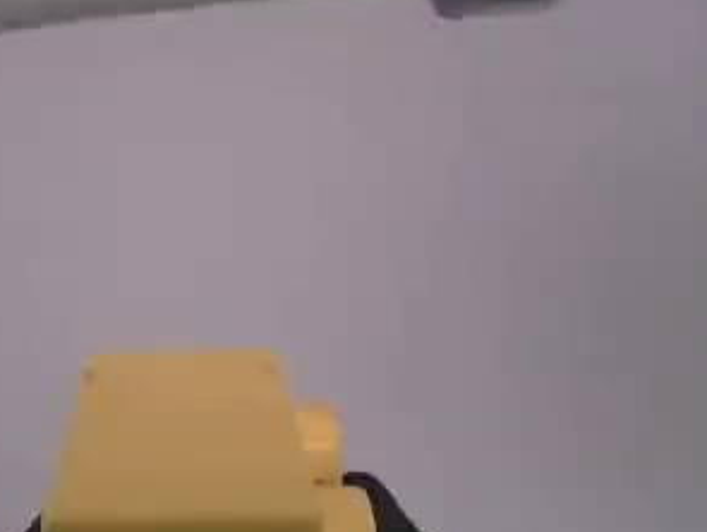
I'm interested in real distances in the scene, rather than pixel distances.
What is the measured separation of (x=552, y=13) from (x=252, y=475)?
1.483ft

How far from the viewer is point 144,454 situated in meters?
0.070

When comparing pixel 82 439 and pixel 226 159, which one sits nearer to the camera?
pixel 82 439

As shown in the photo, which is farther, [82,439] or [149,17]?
[149,17]

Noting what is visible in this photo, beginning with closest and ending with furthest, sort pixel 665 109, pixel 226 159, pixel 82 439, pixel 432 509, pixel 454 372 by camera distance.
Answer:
pixel 82 439, pixel 432 509, pixel 454 372, pixel 226 159, pixel 665 109

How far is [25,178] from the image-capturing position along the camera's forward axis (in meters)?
0.402

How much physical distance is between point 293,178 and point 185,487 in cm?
35.6

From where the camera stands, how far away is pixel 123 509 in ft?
0.203

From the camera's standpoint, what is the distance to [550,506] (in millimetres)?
358

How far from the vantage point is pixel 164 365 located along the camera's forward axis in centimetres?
8.7

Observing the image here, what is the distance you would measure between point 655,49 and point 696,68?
2.1cm

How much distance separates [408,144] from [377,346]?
0.334 ft

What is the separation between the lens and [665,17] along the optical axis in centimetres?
48.7

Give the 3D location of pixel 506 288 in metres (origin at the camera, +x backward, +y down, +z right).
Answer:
(-0.400, 0.009, 0.062)

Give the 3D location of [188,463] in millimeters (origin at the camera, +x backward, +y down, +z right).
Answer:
(-69, 14, -12)

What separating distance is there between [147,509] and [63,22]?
0.462 m

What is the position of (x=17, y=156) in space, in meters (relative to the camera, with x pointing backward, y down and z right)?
(-0.408, -0.049, -0.152)

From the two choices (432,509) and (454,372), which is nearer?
(432,509)

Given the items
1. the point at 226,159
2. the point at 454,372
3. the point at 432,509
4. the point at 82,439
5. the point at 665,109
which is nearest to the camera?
the point at 82,439

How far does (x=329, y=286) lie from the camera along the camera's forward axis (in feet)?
1.286

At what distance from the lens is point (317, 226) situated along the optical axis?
0.405 meters

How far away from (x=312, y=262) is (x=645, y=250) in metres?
0.141

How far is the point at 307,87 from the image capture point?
443 millimetres
